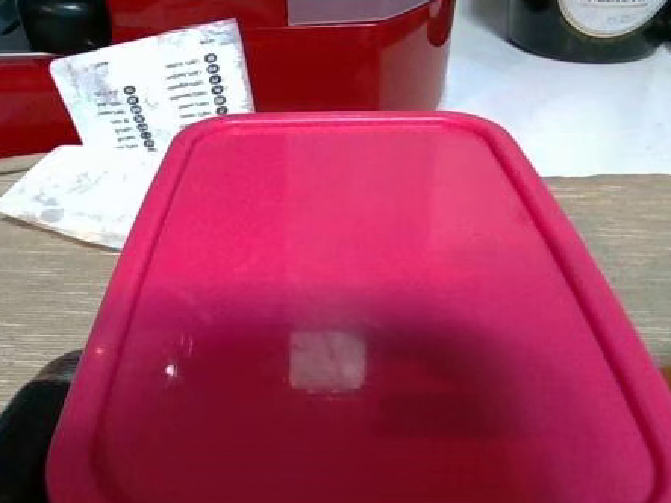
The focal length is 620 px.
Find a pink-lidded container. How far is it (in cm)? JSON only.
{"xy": [380, 408], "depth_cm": 6.3}
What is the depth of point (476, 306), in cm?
7.2
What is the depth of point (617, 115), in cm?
25.7
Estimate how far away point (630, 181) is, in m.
0.211
